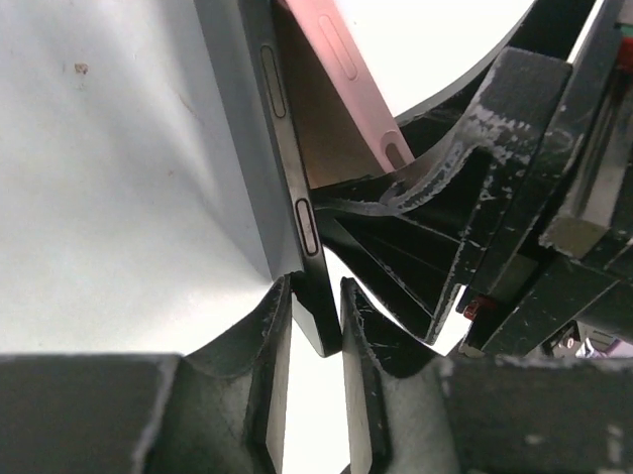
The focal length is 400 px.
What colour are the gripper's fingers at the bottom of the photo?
The gripper's fingers are black.
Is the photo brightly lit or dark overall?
It is brightly lit, with the pale surface looking nearly white in places.
How much distance separates the camera from the surface at x=233, y=114?
15.0cm
Could you estimate how far the phone near x=290, y=187 is from the camera?
11.8cm
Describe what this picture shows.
A close-up of black gripper fingers around the end of a thin dark object with side buttons, next to a pink-edged object and a scuffed black holder on a pale surface.
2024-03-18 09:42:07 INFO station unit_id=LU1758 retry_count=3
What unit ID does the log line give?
LU1758
Farther one, the surface at x=421, y=297 or the surface at x=114, y=256?
the surface at x=114, y=256
How far away does the surface at x=476, y=294 sit from the point where this was shot?
12.4cm
